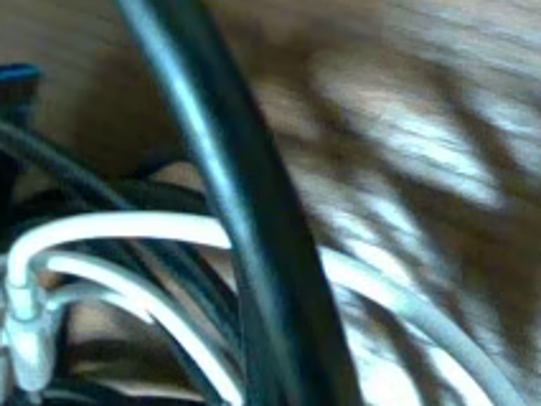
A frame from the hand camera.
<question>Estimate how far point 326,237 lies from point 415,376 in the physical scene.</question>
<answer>About 1.0 inches</answer>
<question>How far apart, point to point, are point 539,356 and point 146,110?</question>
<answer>About 2.9 inches</answer>
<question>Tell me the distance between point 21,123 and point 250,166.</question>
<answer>About 3.2 inches</answer>
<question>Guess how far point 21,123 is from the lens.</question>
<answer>About 5.7 inches</answer>
